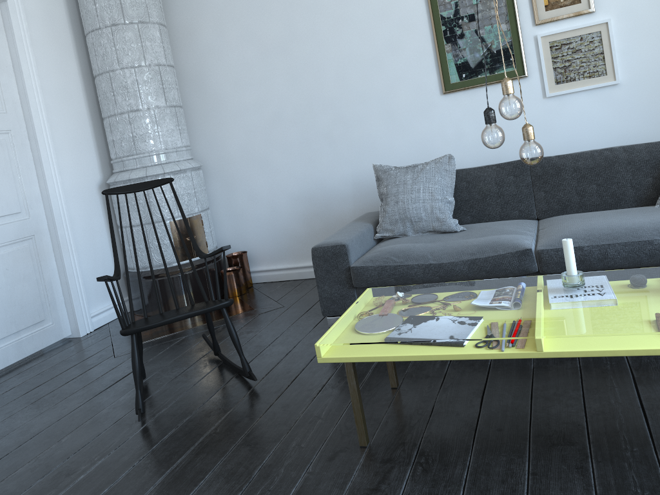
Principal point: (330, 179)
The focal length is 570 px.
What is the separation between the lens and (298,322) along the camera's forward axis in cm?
342

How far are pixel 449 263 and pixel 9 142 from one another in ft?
9.70

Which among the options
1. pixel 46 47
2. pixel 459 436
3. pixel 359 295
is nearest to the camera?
pixel 459 436

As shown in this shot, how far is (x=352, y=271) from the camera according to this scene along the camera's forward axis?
306cm

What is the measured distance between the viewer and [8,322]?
3.57 metres

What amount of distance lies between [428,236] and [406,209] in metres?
0.21

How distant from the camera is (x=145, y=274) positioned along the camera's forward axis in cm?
416

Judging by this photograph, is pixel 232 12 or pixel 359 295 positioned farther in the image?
pixel 232 12

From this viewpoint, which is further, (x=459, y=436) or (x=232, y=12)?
(x=232, y=12)

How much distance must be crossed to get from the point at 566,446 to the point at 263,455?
101cm

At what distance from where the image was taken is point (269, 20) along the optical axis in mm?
4314

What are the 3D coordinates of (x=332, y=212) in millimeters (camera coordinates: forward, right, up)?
(4341, 22, -249)

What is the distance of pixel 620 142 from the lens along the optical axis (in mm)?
3579

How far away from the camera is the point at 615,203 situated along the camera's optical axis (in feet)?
10.6

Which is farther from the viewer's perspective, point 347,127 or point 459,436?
point 347,127

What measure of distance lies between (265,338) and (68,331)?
5.40 feet

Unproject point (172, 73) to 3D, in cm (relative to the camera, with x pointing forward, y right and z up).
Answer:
(437, -121, 82)

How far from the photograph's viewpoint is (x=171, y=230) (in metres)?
4.18

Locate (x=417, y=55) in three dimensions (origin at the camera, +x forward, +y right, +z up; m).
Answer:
(3.96, 0.61, 0.86)

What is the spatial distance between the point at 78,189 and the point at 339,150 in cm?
194

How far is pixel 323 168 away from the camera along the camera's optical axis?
4319 millimetres

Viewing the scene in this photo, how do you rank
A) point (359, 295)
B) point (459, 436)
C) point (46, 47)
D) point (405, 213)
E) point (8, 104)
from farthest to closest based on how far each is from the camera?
point (46, 47), point (8, 104), point (405, 213), point (359, 295), point (459, 436)

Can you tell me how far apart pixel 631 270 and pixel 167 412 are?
10422mm
